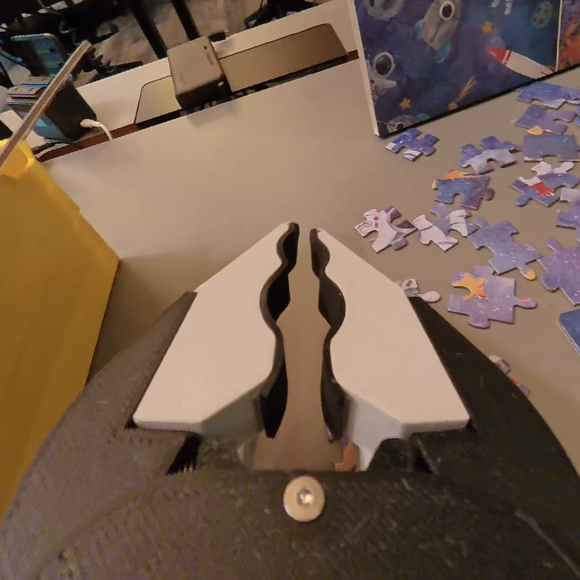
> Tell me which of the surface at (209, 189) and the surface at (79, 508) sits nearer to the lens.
The surface at (79, 508).
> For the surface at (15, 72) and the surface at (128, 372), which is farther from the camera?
The surface at (15, 72).
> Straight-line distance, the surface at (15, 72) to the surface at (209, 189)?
2.826 metres.
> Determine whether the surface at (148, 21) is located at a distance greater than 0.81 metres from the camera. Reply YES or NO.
YES.
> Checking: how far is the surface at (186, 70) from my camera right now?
0.386 metres.
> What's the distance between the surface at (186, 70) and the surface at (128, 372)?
0.420 metres.
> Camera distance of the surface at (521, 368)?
0.162 metres.
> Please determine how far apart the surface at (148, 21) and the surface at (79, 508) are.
2.078 metres.
